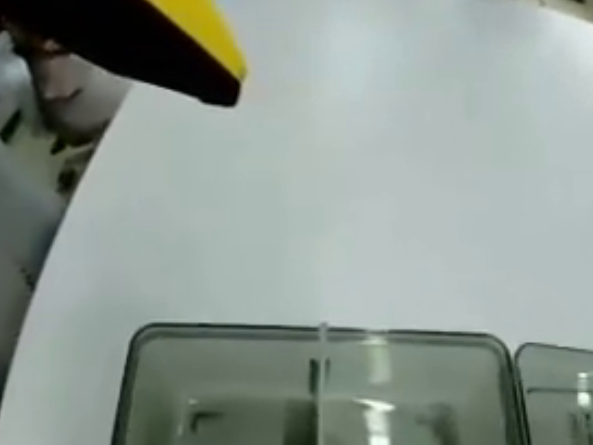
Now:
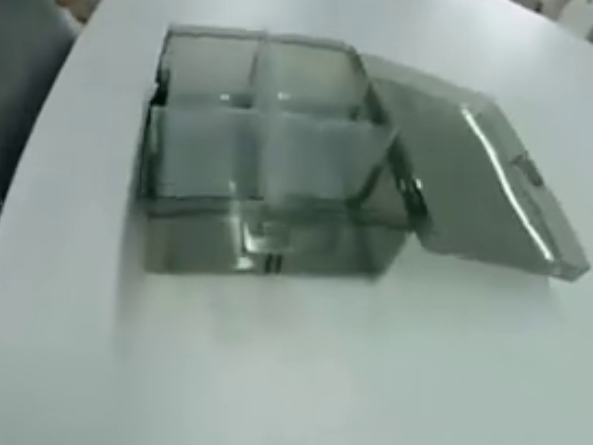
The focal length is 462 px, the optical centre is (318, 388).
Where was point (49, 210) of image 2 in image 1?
out of view
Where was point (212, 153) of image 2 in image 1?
out of view
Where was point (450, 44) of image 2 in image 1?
out of view
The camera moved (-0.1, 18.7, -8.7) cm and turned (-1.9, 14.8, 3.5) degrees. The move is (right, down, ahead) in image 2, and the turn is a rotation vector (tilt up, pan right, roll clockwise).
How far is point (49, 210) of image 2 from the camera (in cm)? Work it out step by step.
Same point in image 1: out of view, so can't triangulate
Depth by eye ~ 18.5 cm
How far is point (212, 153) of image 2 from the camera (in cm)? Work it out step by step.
Same point in image 1: out of view, so can't triangulate
Depth by eye ~ 18.3 cm
